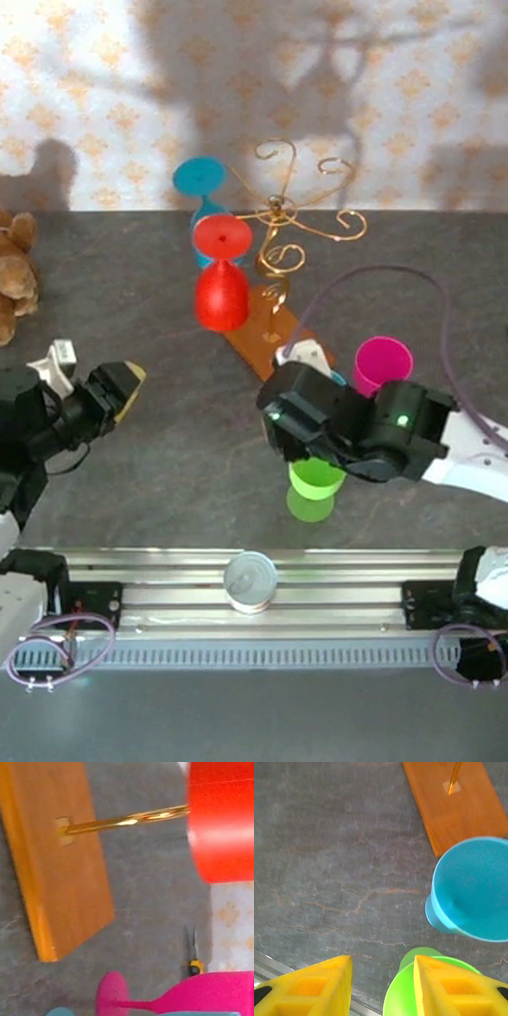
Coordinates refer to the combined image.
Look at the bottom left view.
Check whether the distance from the camera to the surface at x=20, y=1005 is below 0.4 meters. (yes/no)
Yes.
From this vantage point, how far off is the surface at x=76, y=870?
That's 0.401 meters.
Q: distance between the surface at x=10, y=897 and the surface at x=76, y=870?
That's roughly 0.077 meters.
camera to the surface at x=249, y=946 distance pls
0.879 meters or so.
Please determine how far apart the surface at x=130, y=868 and the surface at x=130, y=809 are.
Straight line: 0.083 meters.
camera to the surface at x=130, y=868 distance pls
0.557 meters.
